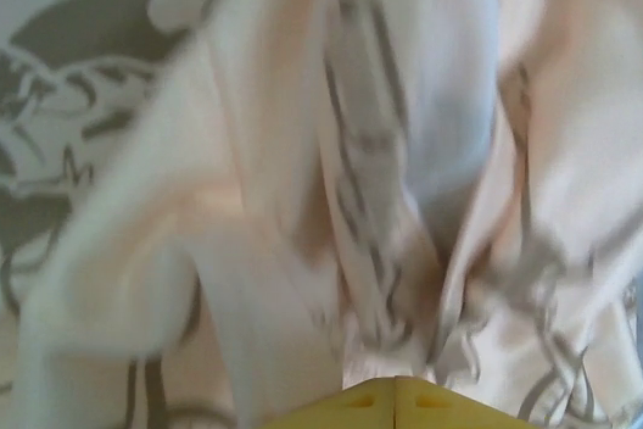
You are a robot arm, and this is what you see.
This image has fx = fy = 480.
How far off is the cloth at pixel (412, 154) from the fingertips in each gripper direction?
Answer: The fingertips will meet the cloth at pixel (412, 154) after a gripper-frame move of 0.4 centimeters to the right, 4.3 centimeters up and 2.4 centimeters forward.
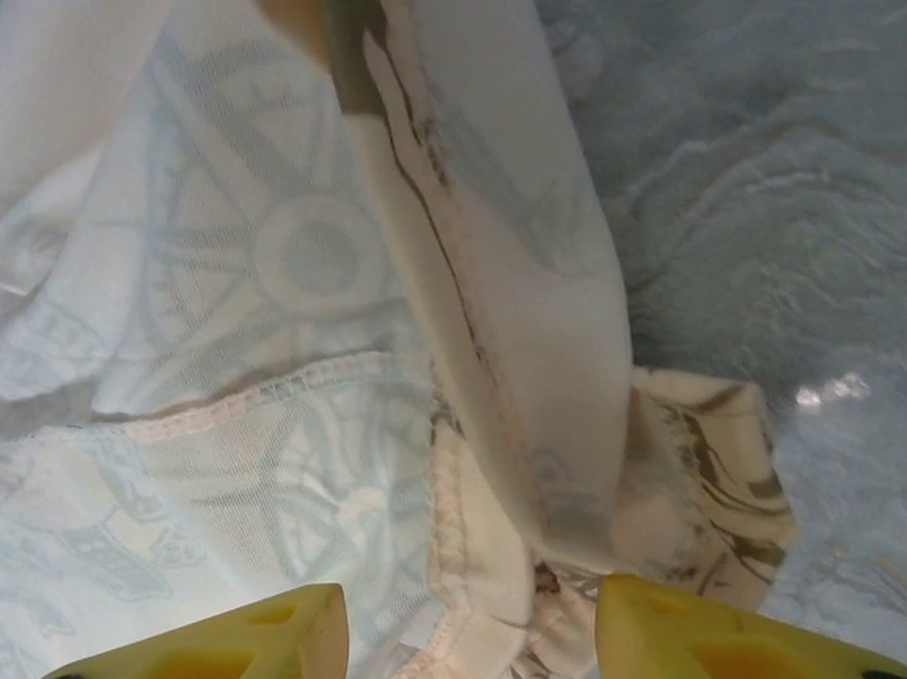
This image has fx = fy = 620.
How far off is the cloth at pixel (294, 326) from the fingertips in each gripper direction?
Answer: The fingertips will meet the cloth at pixel (294, 326) after a gripper-frame move of 3.4 centimeters to the left, 3.0 centimeters up and 4.3 centimeters forward.
